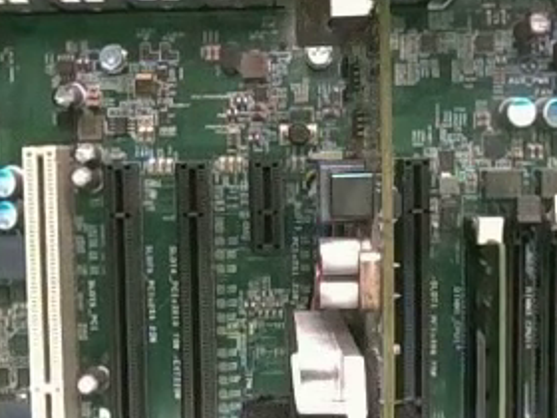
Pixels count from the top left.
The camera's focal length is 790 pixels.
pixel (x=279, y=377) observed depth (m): 0.226
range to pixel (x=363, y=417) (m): 0.120
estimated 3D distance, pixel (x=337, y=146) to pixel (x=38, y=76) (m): 0.087
